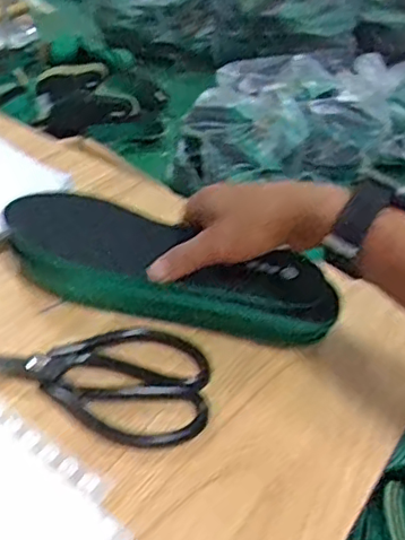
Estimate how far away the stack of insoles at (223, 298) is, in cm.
50.9
